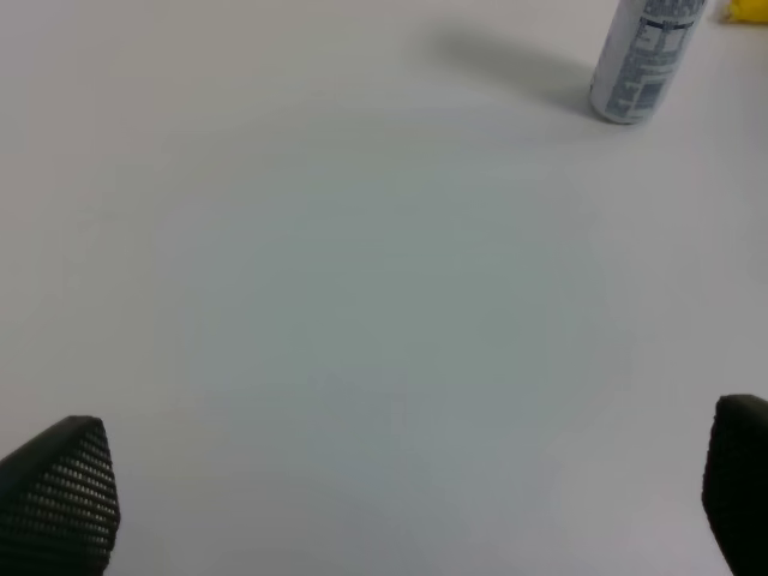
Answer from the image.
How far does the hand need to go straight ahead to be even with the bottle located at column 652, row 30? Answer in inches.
Around 14.3in to go.
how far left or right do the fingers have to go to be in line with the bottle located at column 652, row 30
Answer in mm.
Close to 158mm right.
